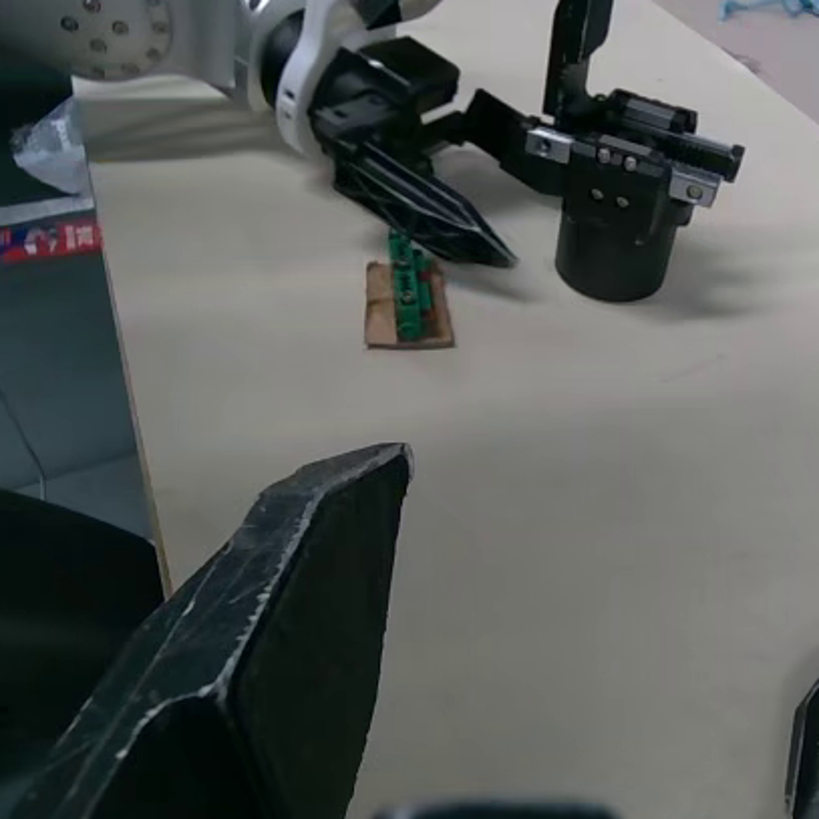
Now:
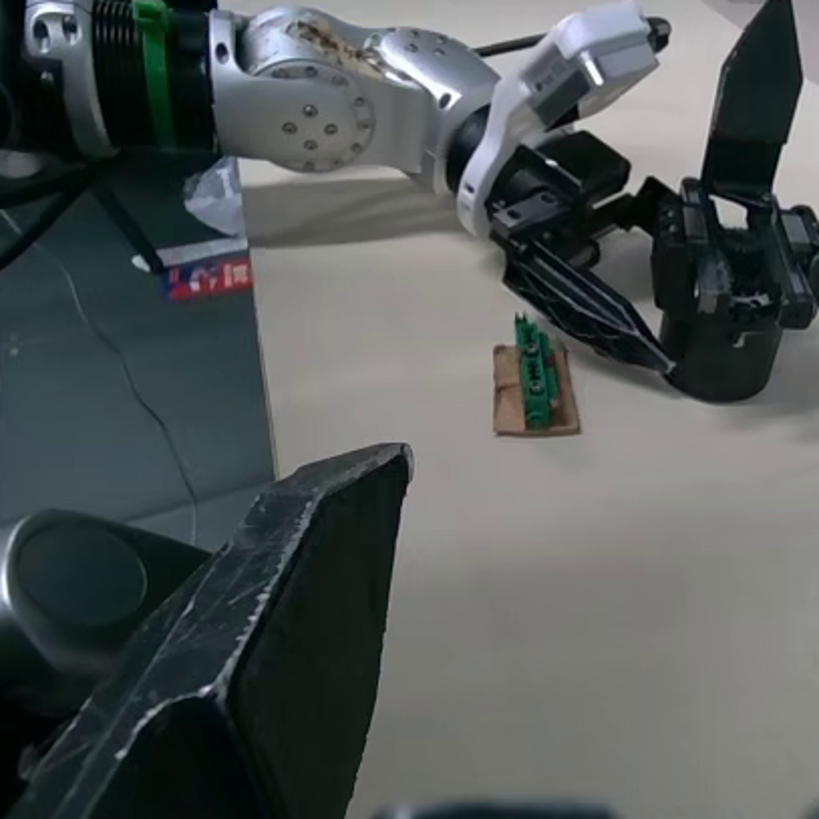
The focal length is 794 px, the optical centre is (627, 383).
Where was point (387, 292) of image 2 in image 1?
[249, 214]
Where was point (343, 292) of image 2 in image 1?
[200, 214]
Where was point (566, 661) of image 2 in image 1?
[447, 554]
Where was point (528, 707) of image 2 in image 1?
[409, 598]
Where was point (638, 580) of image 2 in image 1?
[518, 478]
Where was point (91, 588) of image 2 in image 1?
out of view
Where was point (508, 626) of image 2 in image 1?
hidden
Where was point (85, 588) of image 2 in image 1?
out of view
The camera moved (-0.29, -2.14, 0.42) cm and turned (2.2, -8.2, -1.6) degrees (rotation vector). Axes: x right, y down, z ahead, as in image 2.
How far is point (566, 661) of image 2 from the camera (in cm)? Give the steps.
Match in image 1: (447, 554)
Lens distortion: small
Without the rotation = (447, 554) rotated by (-2.2, 8.2, 1.6) degrees = (557, 579)
Shift in y = 579 - 661 = -82 px
Pixels from centre = 579 - 383 = 196 px
Depth = (focal length × move down - pixels from centre × move ahead) / shift = (794 × (-2.14) - 196 × 0.42) / (-82) = (-1699.16 - 82.32) / (-82) = -1781.48 / (-82) = 21.7 cm
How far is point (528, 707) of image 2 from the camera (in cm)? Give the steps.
Match in image 1: (409, 598)
Lens distortion: small
Without the rotation = (409, 598) rotated by (-2.2, 8.2, 1.6) degrees = (520, 620)
Shift in y = 620 - 707 = -87 px
Pixels from centre = 620 - 383 = 237 px
Depth = (focal length × move down - pixels from centre × move ahead) / shift = (794 × (-2.14) - 237 × 0.42) / (-87) = (-1699.16 - 99.54) / (-87) = -1798.7 / (-87) = 20.7 cm
